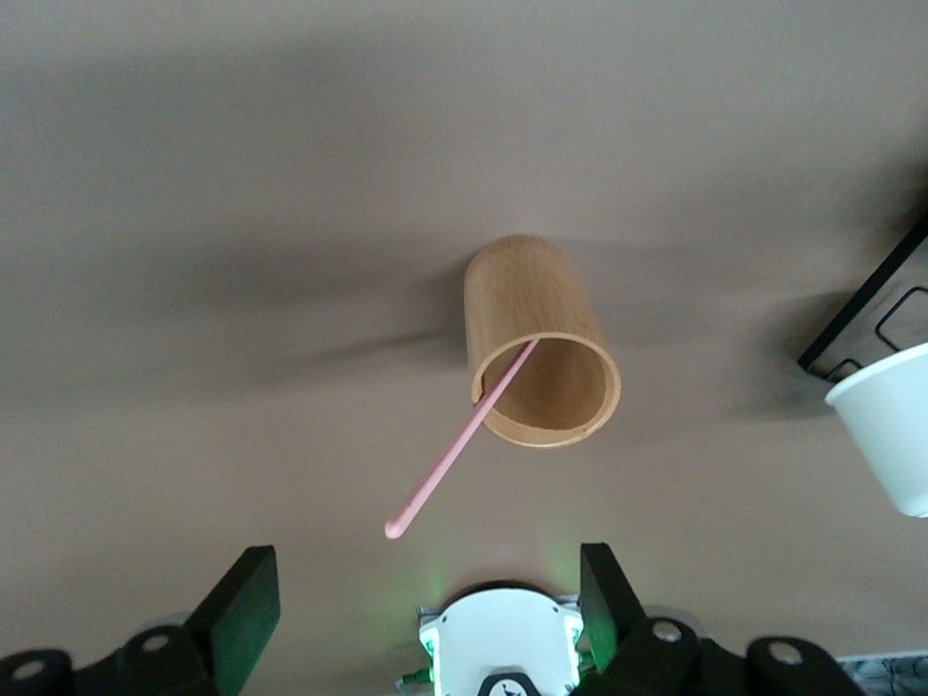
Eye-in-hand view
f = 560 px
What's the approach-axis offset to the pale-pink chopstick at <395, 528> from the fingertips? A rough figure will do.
8 centimetres along the approach axis.
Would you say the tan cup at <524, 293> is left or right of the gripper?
Looks like right.
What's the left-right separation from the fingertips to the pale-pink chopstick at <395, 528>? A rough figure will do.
Best guess: 2 centimetres left.
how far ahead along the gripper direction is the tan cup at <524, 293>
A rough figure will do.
16 centimetres forward.
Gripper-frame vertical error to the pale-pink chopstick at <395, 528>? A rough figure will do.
Shift 3 centimetres down.
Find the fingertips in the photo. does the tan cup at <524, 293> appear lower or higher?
In the photo, the tan cup at <524, 293> appears higher than the fingertips.
